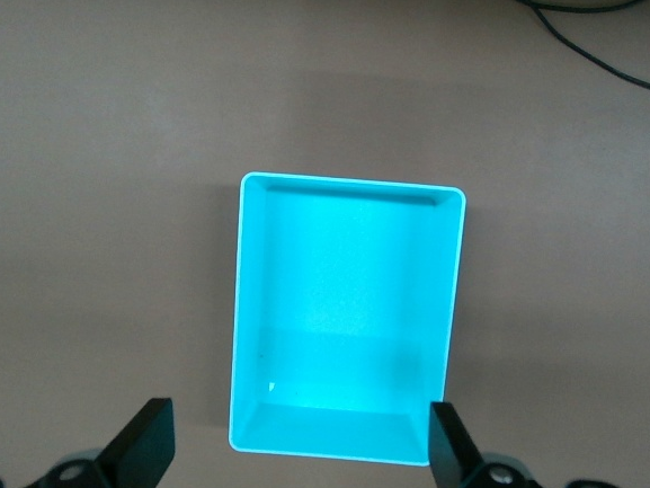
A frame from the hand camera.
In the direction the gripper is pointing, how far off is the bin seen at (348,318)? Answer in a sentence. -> Ignoring sideways offset, the bin seen at (348,318) is ahead of the fingertips along the approach axis by 417 millimetres.
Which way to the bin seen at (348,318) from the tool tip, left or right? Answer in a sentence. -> To reach the bin seen at (348,318), the hand has to go right.
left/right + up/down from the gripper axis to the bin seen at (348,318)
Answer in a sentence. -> The sideways and vertical offset from the gripper's axis to the bin seen at (348,318) is 34 millimetres to the right and 78 millimetres down.
